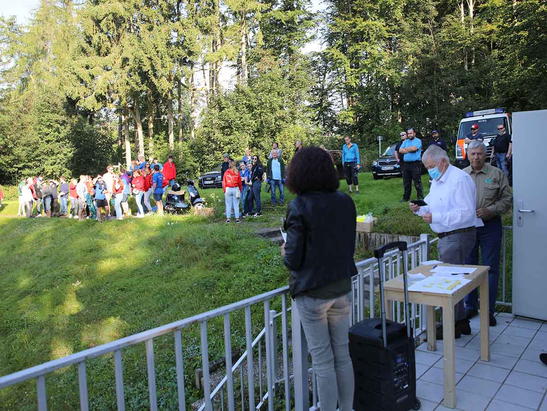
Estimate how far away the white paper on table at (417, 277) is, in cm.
372.1
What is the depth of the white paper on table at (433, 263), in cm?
423.4
